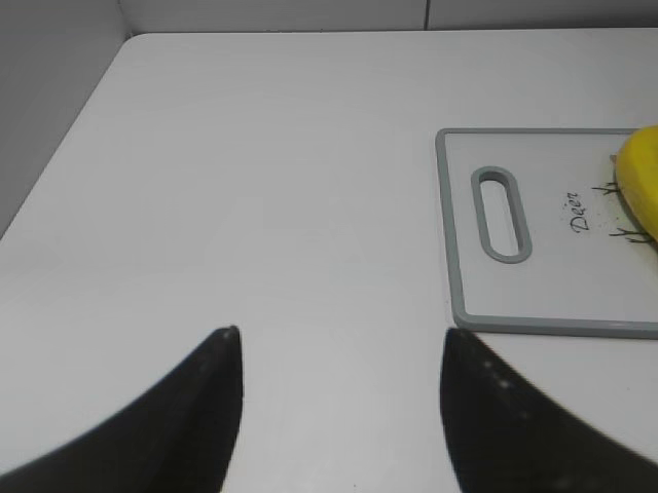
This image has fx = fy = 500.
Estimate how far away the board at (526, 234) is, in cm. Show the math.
Actual span ≈ 15.9 cm
Opposite edges: (444, 234), (647, 234)
Apparent span = 647 - 444 = 203 px
Depth = focal length * actual span / apparent span = 500 * 15.9 / 203 = 39.2 cm
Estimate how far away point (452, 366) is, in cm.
10.8
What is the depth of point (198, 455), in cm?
8.8
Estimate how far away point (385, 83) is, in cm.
57.7
